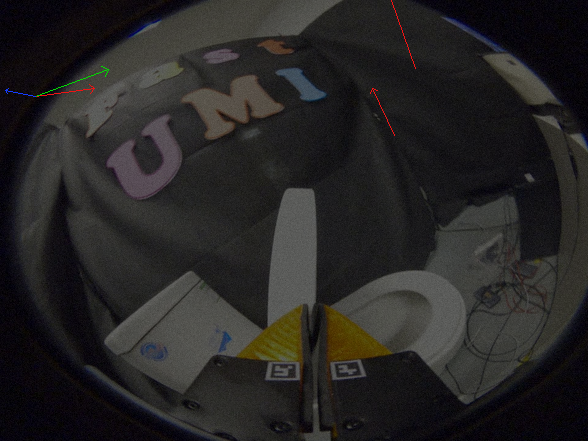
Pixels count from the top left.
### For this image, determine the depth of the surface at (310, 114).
Somewhere near 75.0 cm.

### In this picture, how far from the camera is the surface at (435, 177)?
Approximately 88.5 cm.

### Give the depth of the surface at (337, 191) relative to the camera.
I'd say 81.1 cm.

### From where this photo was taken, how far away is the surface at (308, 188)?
76.5 cm from the camera.

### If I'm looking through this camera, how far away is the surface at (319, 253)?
Around 77.8 cm.

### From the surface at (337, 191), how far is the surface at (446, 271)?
Around 76.1 cm, point to point.

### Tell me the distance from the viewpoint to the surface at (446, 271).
Roughly 79.7 cm.

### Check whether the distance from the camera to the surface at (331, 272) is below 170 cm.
Yes

